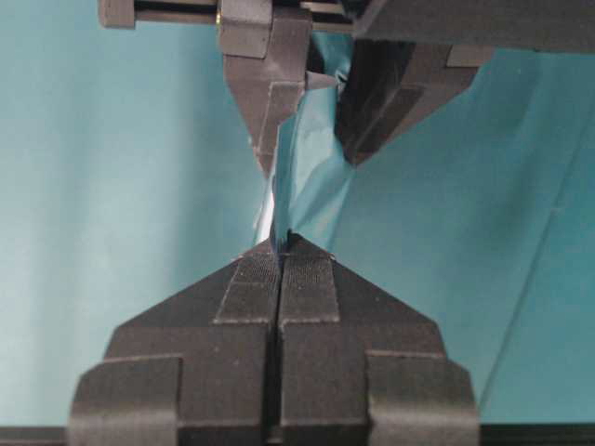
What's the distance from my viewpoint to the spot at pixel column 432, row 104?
19.7 centimetres.
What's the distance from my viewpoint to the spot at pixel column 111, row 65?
26.0 centimetres.
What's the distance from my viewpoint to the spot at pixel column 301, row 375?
8.3 centimetres.
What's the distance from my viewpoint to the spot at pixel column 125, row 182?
28.4 centimetres.
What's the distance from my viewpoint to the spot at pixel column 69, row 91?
26.4 centimetres.
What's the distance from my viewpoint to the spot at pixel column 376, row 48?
20.6 centimetres.
